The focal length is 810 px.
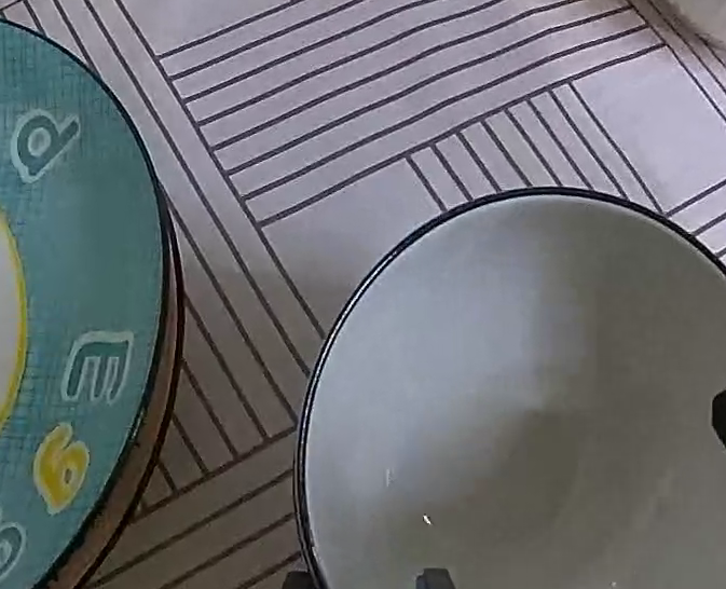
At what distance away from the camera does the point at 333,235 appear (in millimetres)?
257

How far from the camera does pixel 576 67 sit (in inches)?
11.47

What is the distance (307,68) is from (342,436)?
0.549ft

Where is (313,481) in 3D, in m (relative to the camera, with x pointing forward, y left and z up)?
(0.144, 0.009, -0.034)

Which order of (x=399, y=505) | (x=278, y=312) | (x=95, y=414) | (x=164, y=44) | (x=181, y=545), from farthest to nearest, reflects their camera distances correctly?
(x=164, y=44)
(x=278, y=312)
(x=181, y=545)
(x=95, y=414)
(x=399, y=505)

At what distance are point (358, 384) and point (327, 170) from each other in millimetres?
125

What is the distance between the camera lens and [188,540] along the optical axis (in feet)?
0.717

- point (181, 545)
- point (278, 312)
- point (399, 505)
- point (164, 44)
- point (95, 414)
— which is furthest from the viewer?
point (164, 44)

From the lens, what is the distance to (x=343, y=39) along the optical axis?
285mm

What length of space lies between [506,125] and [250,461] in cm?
14.4

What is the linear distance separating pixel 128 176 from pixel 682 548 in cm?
16.7

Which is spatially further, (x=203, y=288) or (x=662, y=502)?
(x=203, y=288)

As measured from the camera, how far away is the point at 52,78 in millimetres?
219

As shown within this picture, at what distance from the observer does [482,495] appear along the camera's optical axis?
17.5 centimetres

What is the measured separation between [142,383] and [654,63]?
0.233 m

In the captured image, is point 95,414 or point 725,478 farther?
point 95,414

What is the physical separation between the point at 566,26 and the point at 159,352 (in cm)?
20.7

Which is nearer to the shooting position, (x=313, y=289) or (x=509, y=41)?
(x=313, y=289)

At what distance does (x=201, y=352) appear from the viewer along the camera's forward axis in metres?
0.239

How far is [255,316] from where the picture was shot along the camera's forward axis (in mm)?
244

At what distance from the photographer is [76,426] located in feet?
0.643

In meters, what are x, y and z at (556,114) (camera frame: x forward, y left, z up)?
(0.282, -0.069, 0.066)

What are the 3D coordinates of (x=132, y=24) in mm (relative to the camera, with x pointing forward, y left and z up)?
(280, 84, 102)
